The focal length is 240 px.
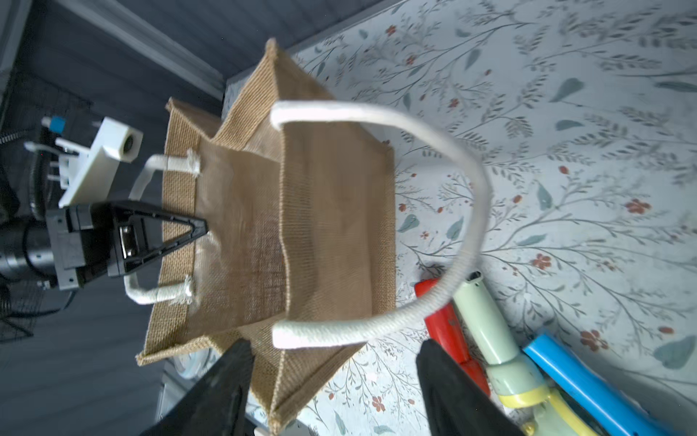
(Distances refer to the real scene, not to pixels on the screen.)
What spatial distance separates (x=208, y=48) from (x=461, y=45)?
0.617 meters

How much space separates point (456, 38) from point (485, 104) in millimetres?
112

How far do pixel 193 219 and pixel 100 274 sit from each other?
0.084 metres

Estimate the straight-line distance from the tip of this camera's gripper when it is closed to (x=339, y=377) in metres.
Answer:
0.330

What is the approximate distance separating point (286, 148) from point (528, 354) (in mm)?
284

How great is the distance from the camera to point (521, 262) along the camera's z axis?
274 mm

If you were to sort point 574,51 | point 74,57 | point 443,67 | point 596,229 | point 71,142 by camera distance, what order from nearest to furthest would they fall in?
point 71,142 < point 596,229 < point 574,51 < point 443,67 < point 74,57

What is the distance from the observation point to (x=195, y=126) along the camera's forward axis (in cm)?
24.1

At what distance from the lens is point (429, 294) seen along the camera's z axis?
0.141 meters

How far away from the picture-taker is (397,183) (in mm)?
372

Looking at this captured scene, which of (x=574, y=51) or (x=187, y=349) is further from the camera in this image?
(x=574, y=51)

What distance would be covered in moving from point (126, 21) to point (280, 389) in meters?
0.803

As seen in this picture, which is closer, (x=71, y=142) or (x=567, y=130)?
(x=71, y=142)

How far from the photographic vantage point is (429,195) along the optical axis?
1.124ft

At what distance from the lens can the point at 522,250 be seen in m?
0.276

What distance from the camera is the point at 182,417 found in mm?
60

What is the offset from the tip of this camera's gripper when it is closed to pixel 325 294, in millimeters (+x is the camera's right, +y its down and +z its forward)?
(-10, 7, 92)

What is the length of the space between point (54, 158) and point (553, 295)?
0.506m

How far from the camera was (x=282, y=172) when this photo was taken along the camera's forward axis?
0.161 m

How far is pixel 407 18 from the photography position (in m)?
0.410

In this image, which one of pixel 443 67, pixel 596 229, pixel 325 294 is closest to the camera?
pixel 325 294

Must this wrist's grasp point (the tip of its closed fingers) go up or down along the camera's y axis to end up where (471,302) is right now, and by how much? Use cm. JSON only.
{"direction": "down", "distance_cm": 3.9}

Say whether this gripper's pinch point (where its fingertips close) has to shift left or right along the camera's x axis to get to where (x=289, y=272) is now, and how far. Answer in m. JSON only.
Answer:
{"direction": "left", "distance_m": 0.031}

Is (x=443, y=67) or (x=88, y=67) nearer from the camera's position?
(x=443, y=67)

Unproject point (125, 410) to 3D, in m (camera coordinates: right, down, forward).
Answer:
(-0.508, 0.438, 0.584)

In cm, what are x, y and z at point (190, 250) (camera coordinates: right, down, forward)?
(-15.6, 3.6, 26.0)

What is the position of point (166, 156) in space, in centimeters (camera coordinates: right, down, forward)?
(-17.6, -5.5, 25.2)
